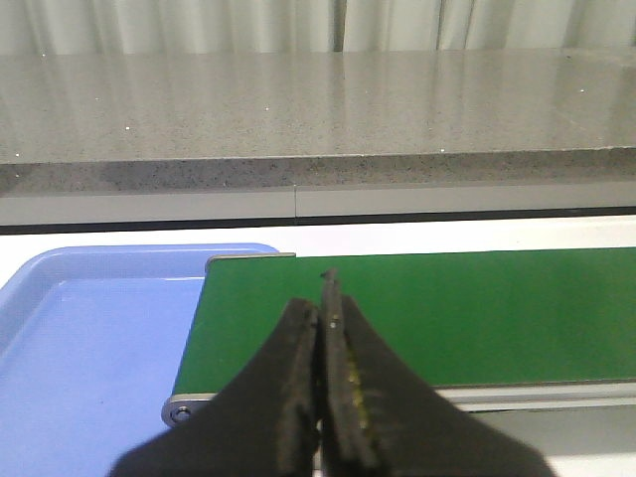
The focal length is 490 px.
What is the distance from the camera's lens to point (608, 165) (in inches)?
23.19

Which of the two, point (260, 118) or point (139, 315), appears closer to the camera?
point (139, 315)

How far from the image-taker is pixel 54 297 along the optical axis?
0.488 metres

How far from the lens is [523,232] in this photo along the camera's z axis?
59.7cm

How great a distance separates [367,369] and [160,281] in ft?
1.517

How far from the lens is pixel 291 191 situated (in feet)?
1.945

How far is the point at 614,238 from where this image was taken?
58.1 centimetres

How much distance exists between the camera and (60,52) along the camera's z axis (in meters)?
1.082

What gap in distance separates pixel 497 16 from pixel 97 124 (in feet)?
2.901

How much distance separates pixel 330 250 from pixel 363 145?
5.46 inches

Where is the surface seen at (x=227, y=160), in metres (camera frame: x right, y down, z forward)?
(-0.107, -0.065, 0.566)

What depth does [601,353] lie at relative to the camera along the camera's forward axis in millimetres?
330

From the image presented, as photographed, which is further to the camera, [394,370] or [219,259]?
[219,259]

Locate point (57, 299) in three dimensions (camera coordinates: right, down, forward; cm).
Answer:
(-25.8, 8.2, 48.5)

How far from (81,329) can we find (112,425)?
0.122 meters

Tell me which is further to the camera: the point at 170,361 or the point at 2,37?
the point at 2,37

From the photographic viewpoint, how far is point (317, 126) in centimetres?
66.6

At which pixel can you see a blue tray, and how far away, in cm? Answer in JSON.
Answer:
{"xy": [89, 339], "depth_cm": 43.5}
